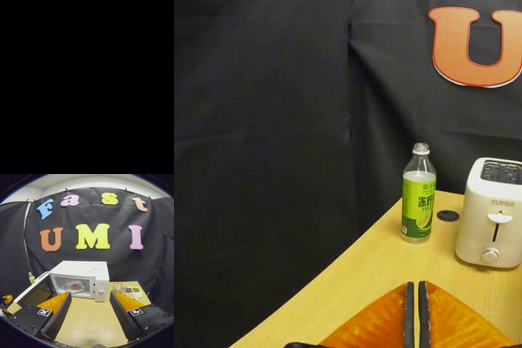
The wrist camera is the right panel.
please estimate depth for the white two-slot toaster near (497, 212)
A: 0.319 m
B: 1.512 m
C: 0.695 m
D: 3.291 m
A

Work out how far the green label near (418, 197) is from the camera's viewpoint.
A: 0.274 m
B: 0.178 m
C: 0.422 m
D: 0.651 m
C

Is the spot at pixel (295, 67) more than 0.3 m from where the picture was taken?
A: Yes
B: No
A

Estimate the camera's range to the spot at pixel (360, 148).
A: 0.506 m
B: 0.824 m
B

